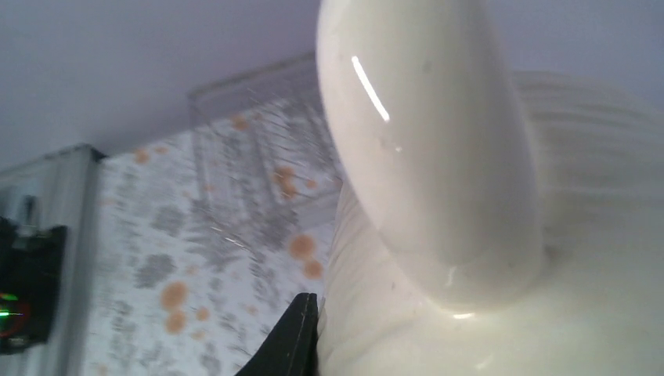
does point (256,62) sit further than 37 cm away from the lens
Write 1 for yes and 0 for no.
1
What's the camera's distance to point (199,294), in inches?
18.8 in.
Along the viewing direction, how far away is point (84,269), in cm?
52.8 cm.
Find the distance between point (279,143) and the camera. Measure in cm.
63.6 cm.
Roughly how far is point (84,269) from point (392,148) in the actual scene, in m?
0.598 m.
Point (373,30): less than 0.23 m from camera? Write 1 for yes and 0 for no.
1
